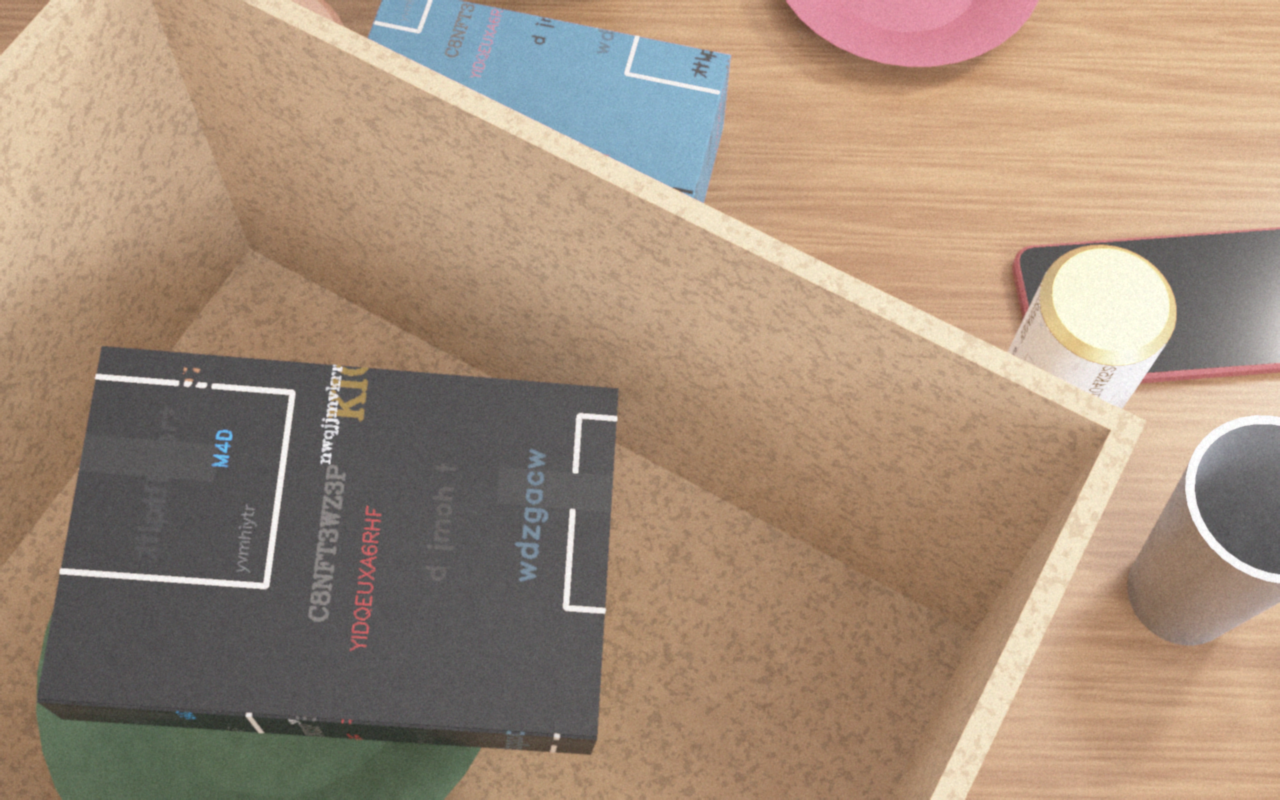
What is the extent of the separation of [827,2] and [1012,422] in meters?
0.372

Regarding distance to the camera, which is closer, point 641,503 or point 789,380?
point 789,380

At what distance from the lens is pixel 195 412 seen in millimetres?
574

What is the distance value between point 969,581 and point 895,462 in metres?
0.084

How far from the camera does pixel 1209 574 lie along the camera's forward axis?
2.061ft

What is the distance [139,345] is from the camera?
734 millimetres

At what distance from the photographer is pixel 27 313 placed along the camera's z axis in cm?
64.2

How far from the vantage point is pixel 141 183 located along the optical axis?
2.207 feet

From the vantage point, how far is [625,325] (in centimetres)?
63.7

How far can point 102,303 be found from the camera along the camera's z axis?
689mm

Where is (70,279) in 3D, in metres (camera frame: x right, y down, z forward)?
(-0.229, -0.049, 0.659)

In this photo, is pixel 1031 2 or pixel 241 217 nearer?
pixel 241 217

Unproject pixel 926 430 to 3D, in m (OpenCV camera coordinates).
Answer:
(0.102, 0.011, 0.579)

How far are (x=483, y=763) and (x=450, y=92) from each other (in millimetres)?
284

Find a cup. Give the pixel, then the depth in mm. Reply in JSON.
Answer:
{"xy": [1239, 516], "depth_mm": 693}

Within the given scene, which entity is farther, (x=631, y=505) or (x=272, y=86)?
(x=631, y=505)

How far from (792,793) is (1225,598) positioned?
191 millimetres

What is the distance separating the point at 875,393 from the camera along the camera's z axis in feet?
1.890
